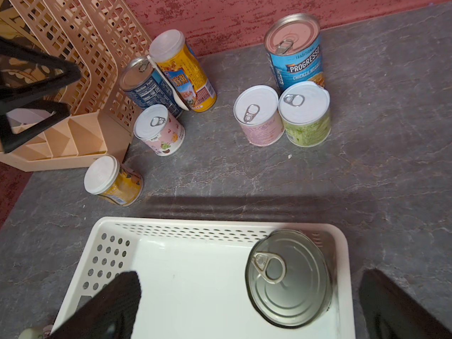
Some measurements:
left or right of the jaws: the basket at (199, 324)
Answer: For the basket at (199, 324), it's left.
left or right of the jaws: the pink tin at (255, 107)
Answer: For the pink tin at (255, 107), it's right.
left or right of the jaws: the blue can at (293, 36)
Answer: For the blue can at (293, 36), it's right.
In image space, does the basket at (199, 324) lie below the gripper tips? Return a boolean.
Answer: True.
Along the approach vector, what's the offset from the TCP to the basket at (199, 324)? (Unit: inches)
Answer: Approx. 4.8 in.
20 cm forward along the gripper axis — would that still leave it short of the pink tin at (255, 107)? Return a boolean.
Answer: True
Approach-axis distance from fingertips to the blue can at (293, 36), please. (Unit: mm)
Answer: Approx. 335 mm.
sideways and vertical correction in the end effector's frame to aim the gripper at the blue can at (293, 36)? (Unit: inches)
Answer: The gripper should go 2.7 in to the right and 2.7 in up.
